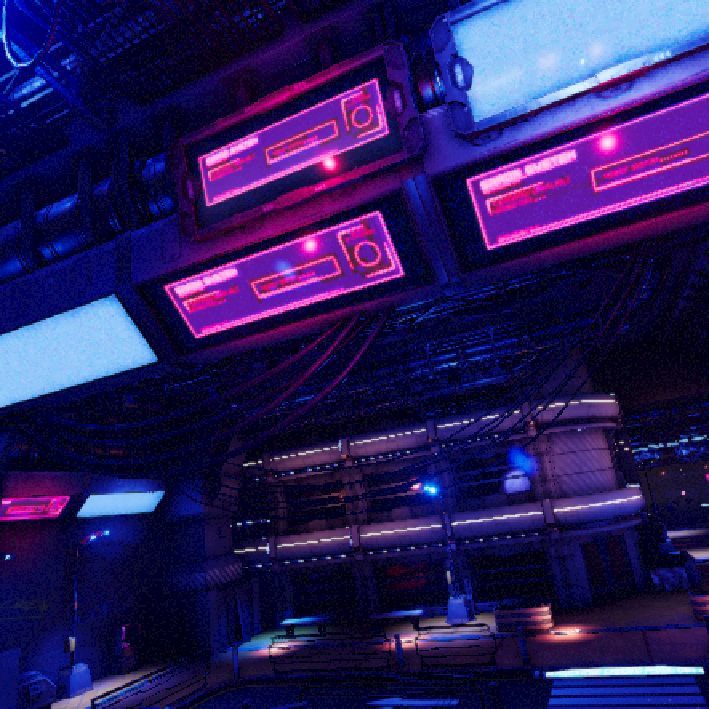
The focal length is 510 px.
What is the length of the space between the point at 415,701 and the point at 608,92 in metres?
16.5

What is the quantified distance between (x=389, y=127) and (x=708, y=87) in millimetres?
3620

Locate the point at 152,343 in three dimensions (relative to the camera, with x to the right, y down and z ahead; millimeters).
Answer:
(-3398, -197, 8984)

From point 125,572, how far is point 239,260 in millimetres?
23593

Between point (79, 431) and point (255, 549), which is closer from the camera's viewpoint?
point (79, 431)

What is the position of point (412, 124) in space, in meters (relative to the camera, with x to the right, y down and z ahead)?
(0.74, -2.88, 6.35)

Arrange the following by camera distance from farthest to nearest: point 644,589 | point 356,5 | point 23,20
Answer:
point 23,20 → point 644,589 → point 356,5

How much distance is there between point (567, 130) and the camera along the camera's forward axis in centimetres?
583

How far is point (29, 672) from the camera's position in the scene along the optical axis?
20.0 meters

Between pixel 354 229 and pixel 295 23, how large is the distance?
11.5ft

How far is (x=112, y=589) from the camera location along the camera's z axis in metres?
25.0

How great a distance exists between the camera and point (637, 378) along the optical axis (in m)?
30.1

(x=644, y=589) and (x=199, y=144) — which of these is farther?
(x=644, y=589)

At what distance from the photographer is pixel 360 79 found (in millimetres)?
6712

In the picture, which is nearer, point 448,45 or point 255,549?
point 448,45

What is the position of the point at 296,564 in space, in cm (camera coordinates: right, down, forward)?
(-300, 1132, 2801)

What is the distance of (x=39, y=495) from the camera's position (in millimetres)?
21900

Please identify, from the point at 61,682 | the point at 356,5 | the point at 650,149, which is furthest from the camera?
the point at 61,682

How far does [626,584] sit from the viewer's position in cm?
2330

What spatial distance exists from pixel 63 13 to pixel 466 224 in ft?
157

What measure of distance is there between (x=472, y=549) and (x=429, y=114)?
2261cm

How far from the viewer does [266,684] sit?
19.4m

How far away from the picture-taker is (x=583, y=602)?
869 inches
